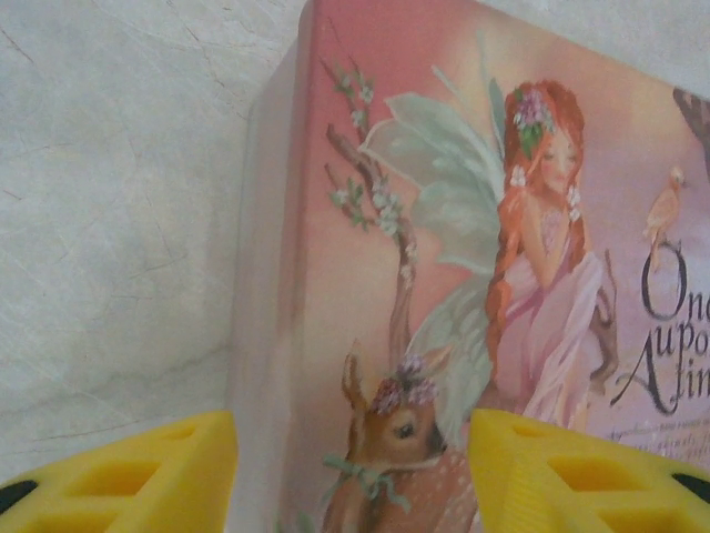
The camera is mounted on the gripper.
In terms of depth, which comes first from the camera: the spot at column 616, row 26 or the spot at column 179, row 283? the spot at column 179, row 283
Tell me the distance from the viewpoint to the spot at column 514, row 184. 11.8 cm
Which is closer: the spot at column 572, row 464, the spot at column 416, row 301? the spot at column 572, row 464
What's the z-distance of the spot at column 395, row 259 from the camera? 10.2 cm
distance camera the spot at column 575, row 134 12.9 cm
